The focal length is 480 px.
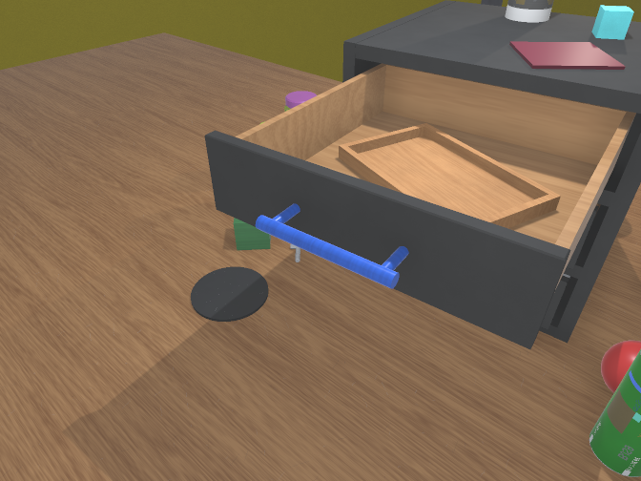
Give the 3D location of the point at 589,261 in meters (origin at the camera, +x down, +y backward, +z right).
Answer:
(0.022, -0.505, 0.282)

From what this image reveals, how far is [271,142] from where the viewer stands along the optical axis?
0.447m

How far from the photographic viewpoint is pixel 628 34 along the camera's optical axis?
562mm

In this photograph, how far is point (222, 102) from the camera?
1196mm

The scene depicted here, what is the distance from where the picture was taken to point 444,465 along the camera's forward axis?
0.451 metres

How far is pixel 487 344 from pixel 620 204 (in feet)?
0.690

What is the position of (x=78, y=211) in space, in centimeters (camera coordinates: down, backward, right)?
(-4.9, -79.9, -40.9)

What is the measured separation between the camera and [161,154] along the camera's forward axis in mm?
969

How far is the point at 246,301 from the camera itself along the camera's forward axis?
621mm

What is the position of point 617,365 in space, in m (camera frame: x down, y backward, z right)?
(0.126, -0.488, 0.300)

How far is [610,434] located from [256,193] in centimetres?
38.0

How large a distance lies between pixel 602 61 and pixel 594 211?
14.7 centimetres

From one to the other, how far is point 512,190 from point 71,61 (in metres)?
1.501

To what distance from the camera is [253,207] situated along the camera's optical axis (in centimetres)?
39.8

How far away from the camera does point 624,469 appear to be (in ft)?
1.426

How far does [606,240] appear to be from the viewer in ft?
1.586

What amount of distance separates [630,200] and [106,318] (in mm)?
597

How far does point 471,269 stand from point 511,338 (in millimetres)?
53
